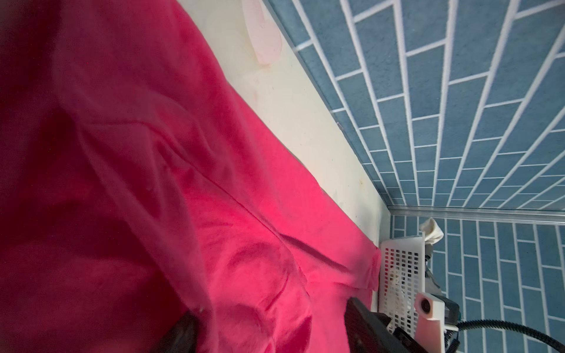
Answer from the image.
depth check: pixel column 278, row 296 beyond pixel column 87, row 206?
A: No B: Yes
B

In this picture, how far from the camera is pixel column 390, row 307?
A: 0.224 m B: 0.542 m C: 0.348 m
B

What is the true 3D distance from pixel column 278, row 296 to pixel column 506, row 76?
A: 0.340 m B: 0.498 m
A

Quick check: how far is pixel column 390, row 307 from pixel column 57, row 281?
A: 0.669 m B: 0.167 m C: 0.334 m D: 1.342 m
A

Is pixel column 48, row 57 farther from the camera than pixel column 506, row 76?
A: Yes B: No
B

